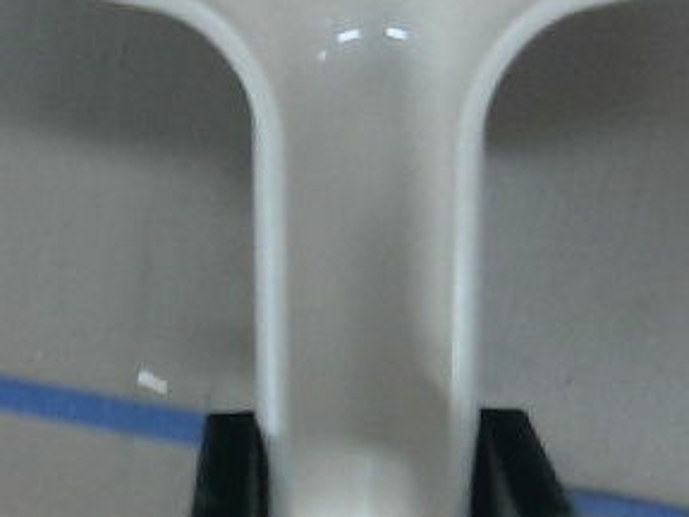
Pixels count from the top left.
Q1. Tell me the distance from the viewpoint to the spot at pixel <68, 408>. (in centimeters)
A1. It's roughly 25.7 centimeters from the lens.

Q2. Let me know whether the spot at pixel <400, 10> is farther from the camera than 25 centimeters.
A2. nope

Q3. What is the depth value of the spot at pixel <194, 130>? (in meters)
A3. The spot at pixel <194, 130> sits about 0.238 meters away.

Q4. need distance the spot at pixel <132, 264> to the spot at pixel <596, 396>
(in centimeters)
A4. 10.8 centimeters or so.

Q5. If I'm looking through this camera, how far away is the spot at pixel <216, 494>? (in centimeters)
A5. Its depth is about 13.2 centimeters.

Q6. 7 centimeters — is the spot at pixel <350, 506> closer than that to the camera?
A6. nope

